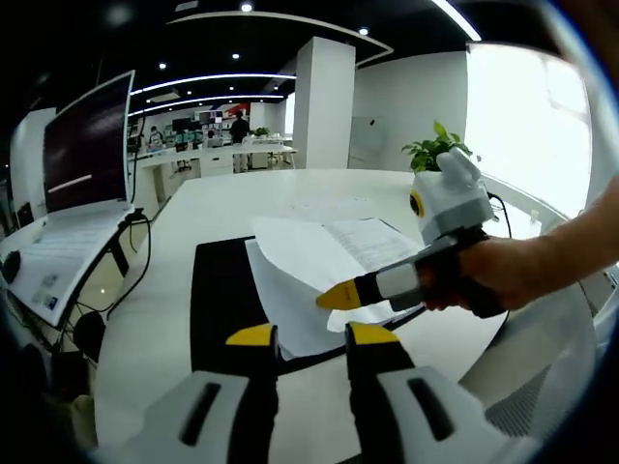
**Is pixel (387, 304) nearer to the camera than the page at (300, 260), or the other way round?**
pixel (387, 304)

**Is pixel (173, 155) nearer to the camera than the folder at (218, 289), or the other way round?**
the folder at (218, 289)

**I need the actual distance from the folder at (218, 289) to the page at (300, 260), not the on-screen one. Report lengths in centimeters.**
approx. 15.6 centimeters

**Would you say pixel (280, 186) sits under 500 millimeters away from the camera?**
no

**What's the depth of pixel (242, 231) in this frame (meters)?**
approx. 0.472 meters

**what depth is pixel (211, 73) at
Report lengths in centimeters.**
approx. 331.7 centimeters

